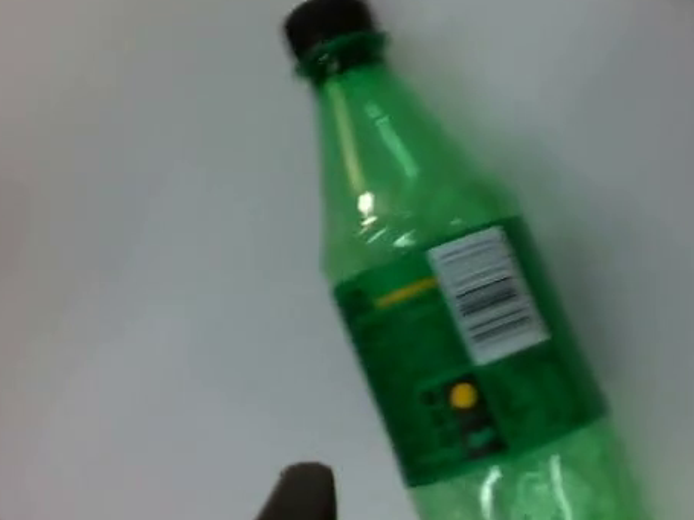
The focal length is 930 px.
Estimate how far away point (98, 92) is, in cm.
33.6
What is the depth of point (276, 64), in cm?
32.2
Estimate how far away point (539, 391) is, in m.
0.244
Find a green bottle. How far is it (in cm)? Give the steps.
Position in the image: (478, 374)
Edges: (360, 361), (549, 283)
Size in the image = √((549 − 360)² + (361 − 283)²) = 204 px
Actual size ≈ 5.8 cm
Distance = focal length × actual size ÷ size in the image = 930 × 5.8 ÷ 204 = 26.4 cm
